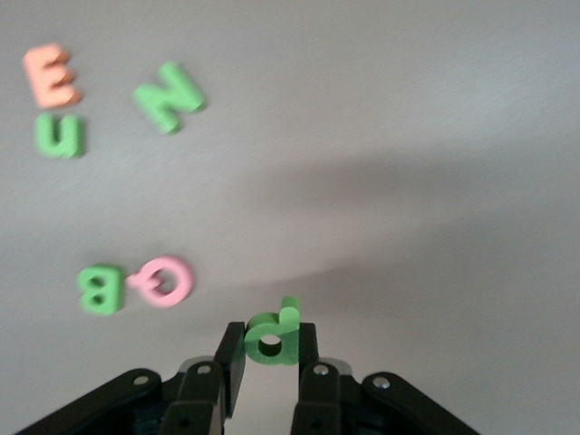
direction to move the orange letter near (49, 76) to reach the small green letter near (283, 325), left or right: right
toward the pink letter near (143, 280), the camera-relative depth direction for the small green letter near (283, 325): farther
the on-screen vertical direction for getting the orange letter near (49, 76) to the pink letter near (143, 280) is down
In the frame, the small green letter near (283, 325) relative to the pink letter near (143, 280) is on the right.
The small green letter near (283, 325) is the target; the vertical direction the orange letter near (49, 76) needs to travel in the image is down.
